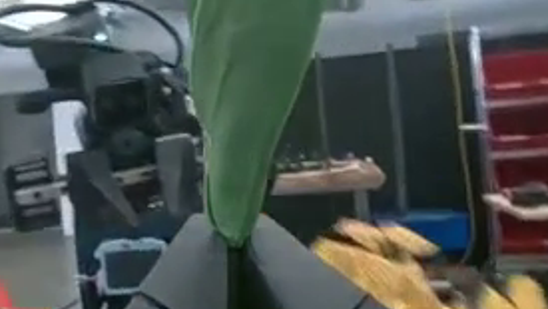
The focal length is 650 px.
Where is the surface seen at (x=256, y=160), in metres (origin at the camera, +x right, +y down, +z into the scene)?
(-0.003, 0.001, 0.100)

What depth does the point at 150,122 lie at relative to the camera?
489 millimetres

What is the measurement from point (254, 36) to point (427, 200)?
4.735 meters

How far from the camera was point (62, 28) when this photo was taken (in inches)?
19.97

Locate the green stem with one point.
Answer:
(232, 122)

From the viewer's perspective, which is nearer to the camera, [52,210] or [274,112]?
[274,112]

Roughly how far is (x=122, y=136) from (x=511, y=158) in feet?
14.723

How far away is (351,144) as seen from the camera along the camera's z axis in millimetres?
4875

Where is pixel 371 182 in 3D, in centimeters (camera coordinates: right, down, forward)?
(39.5, 11.3, 280.2)

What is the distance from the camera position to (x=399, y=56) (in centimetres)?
495.1

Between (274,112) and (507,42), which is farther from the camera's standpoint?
(507,42)

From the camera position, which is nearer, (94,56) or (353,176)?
(94,56)

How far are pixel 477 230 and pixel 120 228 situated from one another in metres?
4.429

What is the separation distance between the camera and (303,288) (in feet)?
0.259

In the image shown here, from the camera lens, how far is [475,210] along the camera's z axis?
4616 millimetres

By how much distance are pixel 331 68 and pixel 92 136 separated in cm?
461.6

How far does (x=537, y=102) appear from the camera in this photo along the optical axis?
463.0cm

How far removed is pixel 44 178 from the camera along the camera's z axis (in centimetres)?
45.4
